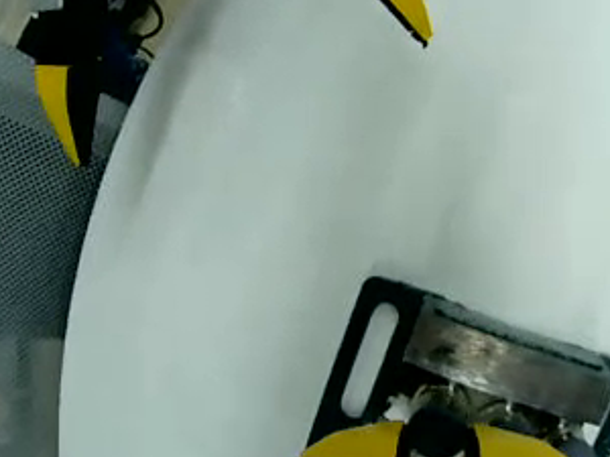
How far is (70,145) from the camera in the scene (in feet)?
0.549

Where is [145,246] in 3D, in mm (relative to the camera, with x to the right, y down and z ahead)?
(-94, 11, 239)

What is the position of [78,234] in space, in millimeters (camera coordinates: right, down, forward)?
(-169, 5, 286)

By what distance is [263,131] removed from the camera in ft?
0.719

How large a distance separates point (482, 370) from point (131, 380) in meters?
0.204

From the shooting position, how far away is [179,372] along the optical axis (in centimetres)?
22.5

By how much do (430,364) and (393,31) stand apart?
0.161 m

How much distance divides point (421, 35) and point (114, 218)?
0.207m

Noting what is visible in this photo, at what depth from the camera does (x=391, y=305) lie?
18.5 cm

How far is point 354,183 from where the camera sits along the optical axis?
0.653 ft

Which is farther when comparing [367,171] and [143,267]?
[143,267]

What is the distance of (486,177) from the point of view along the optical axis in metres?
0.178

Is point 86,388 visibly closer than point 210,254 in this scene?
No

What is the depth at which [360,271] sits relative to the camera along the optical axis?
0.636 ft

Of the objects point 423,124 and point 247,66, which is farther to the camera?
point 247,66

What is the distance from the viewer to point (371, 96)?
20.1 cm

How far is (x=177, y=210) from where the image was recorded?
23.3cm

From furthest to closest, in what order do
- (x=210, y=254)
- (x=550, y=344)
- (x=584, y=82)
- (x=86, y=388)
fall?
(x=86, y=388), (x=210, y=254), (x=584, y=82), (x=550, y=344)

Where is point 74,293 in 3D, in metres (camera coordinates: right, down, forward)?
(-0.160, 0.043, 0.261)

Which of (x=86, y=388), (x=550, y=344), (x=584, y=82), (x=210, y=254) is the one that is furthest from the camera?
(x=86, y=388)

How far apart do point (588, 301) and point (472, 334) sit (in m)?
0.069

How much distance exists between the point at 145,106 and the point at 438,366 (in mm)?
223

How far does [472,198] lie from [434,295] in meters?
0.047
